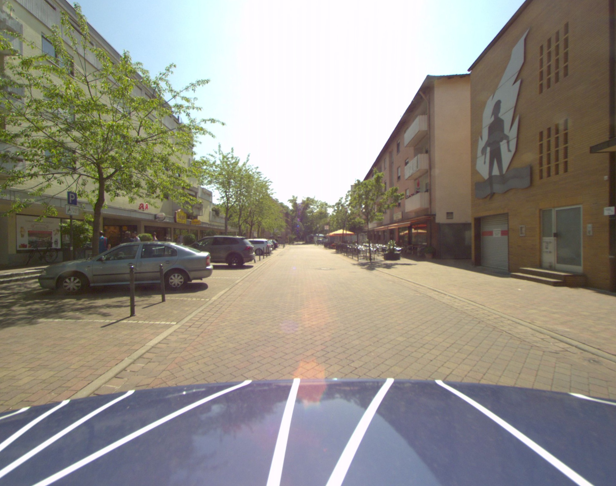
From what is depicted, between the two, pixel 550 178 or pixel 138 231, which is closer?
pixel 550 178

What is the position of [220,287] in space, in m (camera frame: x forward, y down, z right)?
(9.22, 1.53, -3.00)

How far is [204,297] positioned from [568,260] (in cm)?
1116

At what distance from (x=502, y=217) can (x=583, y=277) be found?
4407 mm

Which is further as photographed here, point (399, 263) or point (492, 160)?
point (399, 263)

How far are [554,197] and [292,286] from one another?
9.03 metres

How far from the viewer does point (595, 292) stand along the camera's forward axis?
7.99 m

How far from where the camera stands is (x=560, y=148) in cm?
909

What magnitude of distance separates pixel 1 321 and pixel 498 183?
1632cm

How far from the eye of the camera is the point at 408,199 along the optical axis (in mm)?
23264

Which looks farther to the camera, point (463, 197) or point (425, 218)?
point (425, 218)

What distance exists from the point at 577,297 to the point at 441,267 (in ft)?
24.9

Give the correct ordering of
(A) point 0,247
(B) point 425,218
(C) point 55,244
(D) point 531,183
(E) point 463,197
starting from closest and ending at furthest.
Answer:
(D) point 531,183, (A) point 0,247, (C) point 55,244, (E) point 463,197, (B) point 425,218

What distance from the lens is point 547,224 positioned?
978 cm

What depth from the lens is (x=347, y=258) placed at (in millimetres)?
22892

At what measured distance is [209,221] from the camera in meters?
37.8

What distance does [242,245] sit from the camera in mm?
13853

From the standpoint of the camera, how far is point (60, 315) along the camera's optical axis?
5.79 meters

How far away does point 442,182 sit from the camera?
19263 mm

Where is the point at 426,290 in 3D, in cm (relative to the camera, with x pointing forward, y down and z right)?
(862, 146, 360)

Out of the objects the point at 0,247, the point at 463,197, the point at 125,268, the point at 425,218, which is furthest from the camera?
the point at 425,218

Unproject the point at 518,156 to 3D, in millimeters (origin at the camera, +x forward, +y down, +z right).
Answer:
(10978, -3334, 8060)

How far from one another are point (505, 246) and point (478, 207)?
96.4 inches
